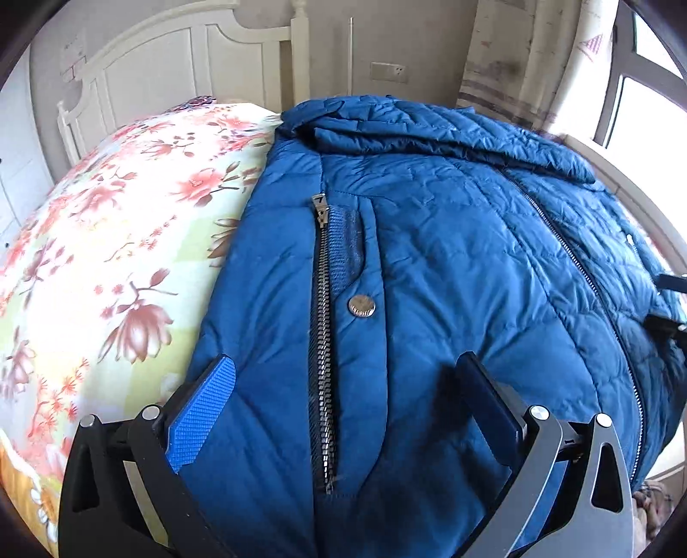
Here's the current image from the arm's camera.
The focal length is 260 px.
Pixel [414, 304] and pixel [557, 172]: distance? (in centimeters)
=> 31.8 centimeters
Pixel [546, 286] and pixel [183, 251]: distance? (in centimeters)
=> 25.5 centimeters
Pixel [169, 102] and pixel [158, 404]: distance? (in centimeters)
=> 135.4 centimeters
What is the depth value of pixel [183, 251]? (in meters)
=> 0.175 meters
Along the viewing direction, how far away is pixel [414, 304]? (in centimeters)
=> 12.8 centimeters
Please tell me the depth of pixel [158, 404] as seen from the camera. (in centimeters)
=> 10.4 centimeters
